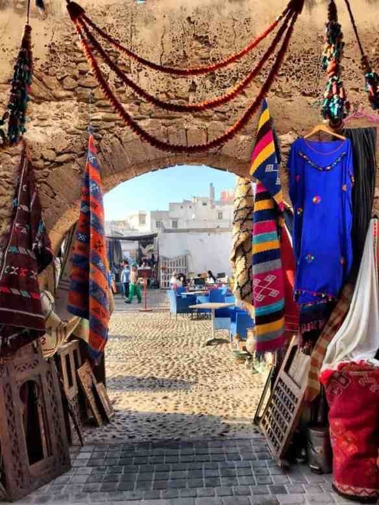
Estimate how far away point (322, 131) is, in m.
3.21
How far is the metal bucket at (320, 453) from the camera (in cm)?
321.3
